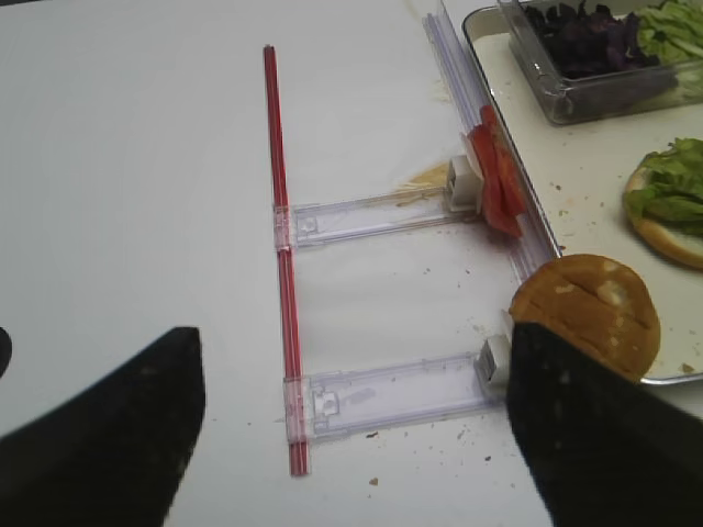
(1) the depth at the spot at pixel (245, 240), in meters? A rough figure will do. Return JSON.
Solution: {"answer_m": 0.41}
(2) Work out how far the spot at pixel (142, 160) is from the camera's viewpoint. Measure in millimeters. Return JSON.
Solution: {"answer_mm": 461}
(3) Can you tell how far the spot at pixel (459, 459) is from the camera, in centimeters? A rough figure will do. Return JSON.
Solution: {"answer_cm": 31}
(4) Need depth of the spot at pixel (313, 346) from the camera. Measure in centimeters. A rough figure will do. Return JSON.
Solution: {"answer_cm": 36}
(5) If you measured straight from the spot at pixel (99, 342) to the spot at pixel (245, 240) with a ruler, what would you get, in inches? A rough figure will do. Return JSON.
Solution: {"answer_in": 5}
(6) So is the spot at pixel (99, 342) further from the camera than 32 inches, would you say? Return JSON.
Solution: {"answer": false}
